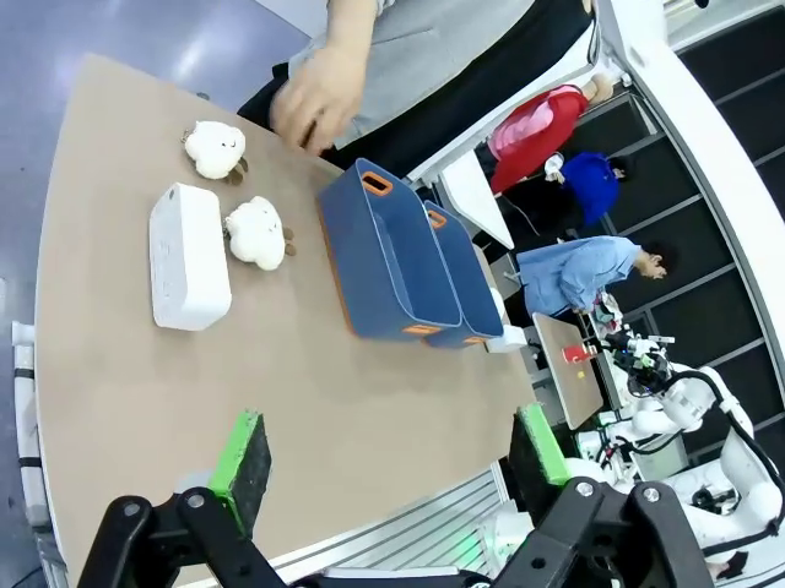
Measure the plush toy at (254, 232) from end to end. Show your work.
Physical size ≈ 8.4 cm
Endpoints: (237, 208), (278, 265)
Size in the image = √((278 - 237)² + (265 - 208)²) = 70 px
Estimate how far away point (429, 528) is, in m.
0.829
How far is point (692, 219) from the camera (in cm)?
410.4
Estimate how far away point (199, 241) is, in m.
0.377
